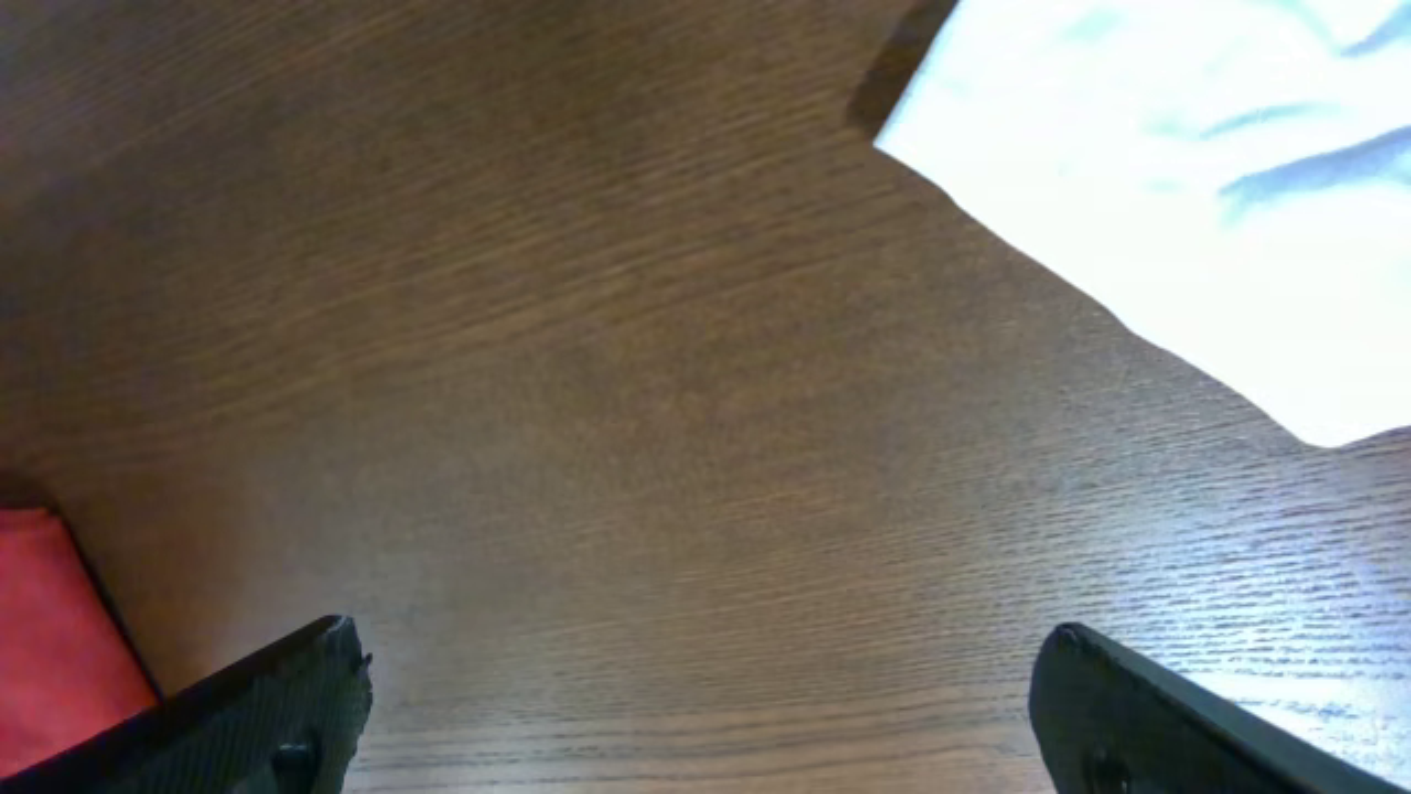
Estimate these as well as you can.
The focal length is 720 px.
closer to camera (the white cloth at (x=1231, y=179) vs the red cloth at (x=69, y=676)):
The white cloth
